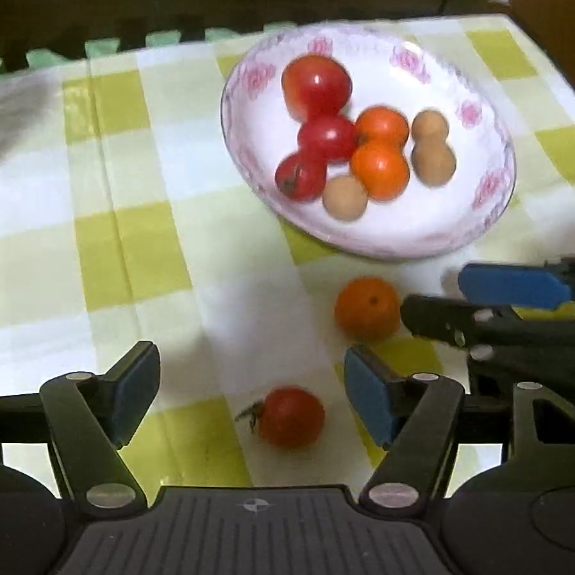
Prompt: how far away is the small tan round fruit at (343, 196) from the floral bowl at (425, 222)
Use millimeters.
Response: 59

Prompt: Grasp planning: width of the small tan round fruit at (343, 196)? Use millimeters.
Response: 26

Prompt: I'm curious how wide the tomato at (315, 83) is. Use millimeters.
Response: 41

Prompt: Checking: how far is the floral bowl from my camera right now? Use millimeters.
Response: 268

